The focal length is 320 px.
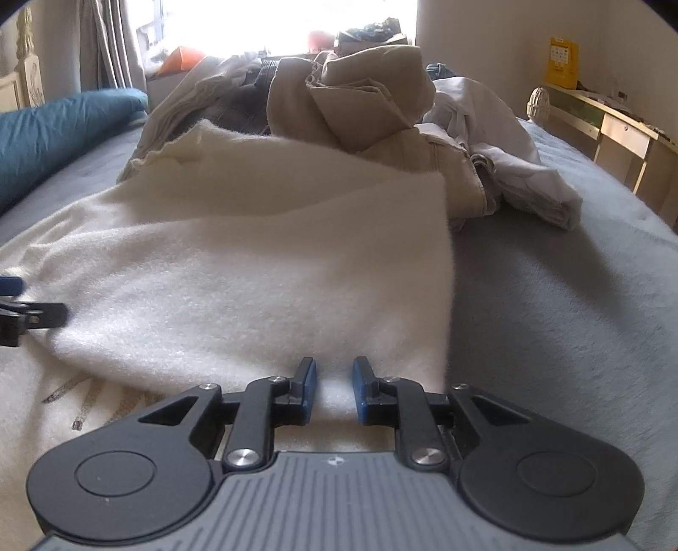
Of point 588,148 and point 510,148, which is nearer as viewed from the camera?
point 510,148

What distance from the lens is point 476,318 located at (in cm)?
19.4

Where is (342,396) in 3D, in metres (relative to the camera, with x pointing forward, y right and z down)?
(0.129, 0.002, 0.045)

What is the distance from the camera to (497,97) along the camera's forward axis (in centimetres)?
35.0

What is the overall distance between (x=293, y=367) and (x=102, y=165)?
0.66 meters

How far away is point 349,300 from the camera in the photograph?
17.8 cm

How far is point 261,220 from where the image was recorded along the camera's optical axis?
0.23 meters

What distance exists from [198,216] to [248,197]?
44 mm

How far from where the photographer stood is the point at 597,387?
0.15 metres

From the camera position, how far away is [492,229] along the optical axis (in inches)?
10.71

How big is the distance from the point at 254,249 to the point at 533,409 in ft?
0.66

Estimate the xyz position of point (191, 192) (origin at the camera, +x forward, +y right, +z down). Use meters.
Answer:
(0.258, -0.134, -0.091)

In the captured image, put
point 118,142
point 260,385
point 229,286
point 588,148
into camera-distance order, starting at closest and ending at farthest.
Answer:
point 260,385 < point 229,286 < point 118,142 < point 588,148

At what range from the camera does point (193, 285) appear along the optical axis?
0.607ft

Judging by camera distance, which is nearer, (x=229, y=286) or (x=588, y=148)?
(x=229, y=286)

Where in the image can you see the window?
(276, 25)

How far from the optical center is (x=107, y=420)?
130mm

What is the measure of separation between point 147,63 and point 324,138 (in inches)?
71.83
